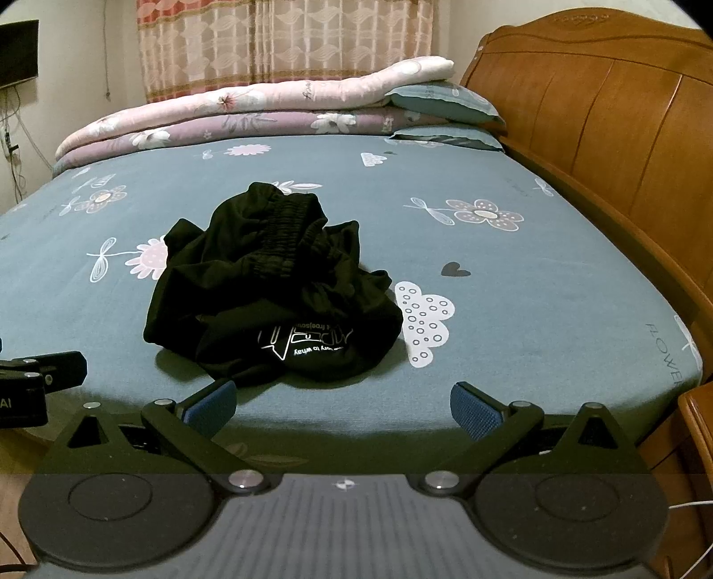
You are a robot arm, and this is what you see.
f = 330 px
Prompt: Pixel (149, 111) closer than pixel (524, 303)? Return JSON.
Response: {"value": false}

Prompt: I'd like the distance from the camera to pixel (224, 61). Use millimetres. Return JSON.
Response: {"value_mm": 1933}

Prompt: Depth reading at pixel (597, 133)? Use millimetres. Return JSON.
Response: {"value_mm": 565}

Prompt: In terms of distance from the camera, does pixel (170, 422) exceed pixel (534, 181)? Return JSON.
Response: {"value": false}

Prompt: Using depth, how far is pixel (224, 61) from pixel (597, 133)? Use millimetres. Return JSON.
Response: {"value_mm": 2539}

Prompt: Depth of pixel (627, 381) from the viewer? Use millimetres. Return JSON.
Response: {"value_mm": 290}

